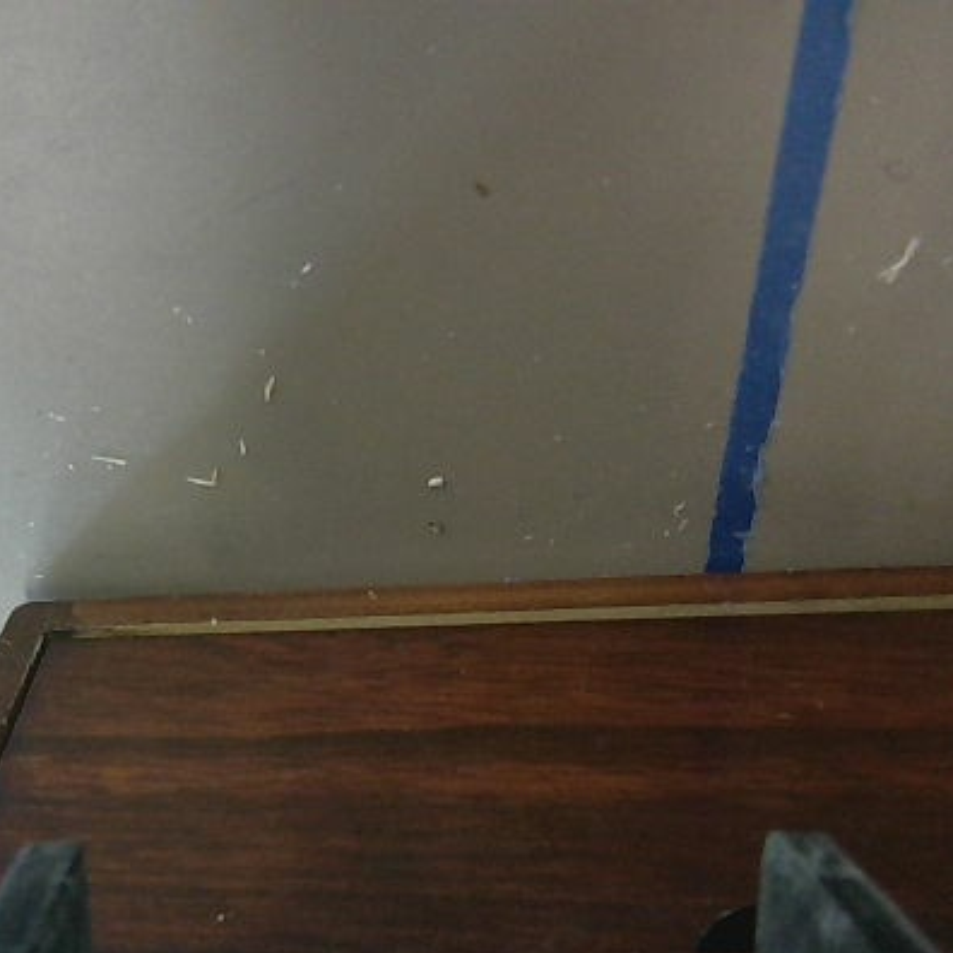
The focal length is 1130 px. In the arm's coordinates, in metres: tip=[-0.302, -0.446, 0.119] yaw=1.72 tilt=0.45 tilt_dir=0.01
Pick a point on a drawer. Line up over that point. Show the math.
Drawer: at (516, 771)
Going straight down, the gripper lands at: (434, 412)
Error right in the image ≈ 0.019 m
Error up in the image ≈ -0.049 m
Image right, in the arm's axes = (cos(yaw), sin(yaw)) = (cos(1.72), sin(1.72)) = (-0.149, 0.989)
Image up, in the arm's axes = (-sin(yaw), cos(yaw)) = (-0.989, -0.149)
Move = error right × image right + error up × image up = 0.019 × (-0.149, 0.989) + (-0.049) × (-0.989, -0.149) = (0.046, 0.026) m
Goal = tip + move = (-0.302, -0.446) + (0.046, 0.026) = (-0.256, -0.420) m
Distance to move = √(0.046² + 0.026²) = 0.053 m
Lined up to begin with (within 0.02 m)? 0.053 ≥ 0.02, so no
